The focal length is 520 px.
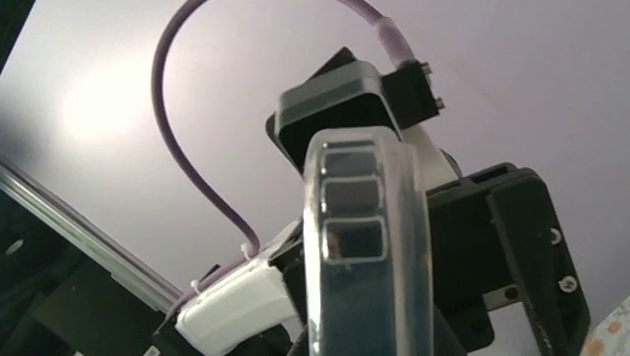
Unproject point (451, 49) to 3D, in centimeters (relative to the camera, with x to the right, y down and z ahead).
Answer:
(18.9, -17.8, 69.3)

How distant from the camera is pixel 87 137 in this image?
0.866 metres

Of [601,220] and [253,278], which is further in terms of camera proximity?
[601,220]

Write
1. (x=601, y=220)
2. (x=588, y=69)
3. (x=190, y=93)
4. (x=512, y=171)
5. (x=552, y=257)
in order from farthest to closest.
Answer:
(x=190, y=93), (x=601, y=220), (x=588, y=69), (x=512, y=171), (x=552, y=257)

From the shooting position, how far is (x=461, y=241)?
20.6cm

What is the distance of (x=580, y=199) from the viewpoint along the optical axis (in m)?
0.708

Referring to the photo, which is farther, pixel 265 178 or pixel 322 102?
pixel 265 178

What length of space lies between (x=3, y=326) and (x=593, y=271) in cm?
516.8

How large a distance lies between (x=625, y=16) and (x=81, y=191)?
2.847ft

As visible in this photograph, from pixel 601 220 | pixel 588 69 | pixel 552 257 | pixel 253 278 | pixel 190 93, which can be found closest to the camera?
pixel 552 257

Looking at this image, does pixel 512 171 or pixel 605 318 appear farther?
pixel 605 318

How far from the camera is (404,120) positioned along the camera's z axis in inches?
7.84

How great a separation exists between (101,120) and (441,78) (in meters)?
0.533

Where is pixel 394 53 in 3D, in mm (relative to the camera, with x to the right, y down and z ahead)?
(34, -52, 213)

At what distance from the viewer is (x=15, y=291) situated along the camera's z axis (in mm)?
4659

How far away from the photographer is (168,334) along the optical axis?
19.45 inches

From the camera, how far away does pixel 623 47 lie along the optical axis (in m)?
0.639

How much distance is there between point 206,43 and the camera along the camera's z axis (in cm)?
77.2

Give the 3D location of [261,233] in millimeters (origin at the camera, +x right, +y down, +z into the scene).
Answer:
(-81, 88, 843)

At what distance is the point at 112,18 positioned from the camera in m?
0.793

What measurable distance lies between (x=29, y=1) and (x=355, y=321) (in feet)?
11.365

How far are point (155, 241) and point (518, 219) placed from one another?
2.598 feet

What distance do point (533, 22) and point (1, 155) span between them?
865 mm
